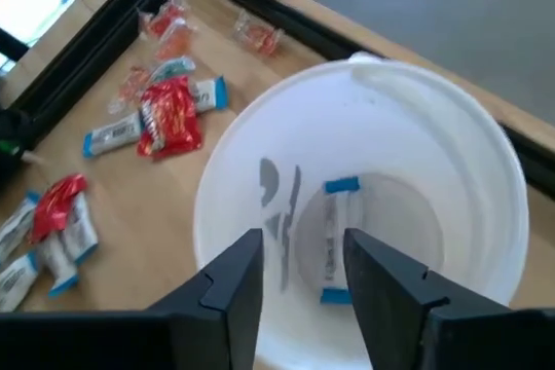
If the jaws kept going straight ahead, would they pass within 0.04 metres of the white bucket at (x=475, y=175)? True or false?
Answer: False.
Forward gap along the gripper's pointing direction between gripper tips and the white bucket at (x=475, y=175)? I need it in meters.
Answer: Depth-wise, along the approach, the white bucket at (x=475, y=175) lies in front of the fingers by 0.056 metres.
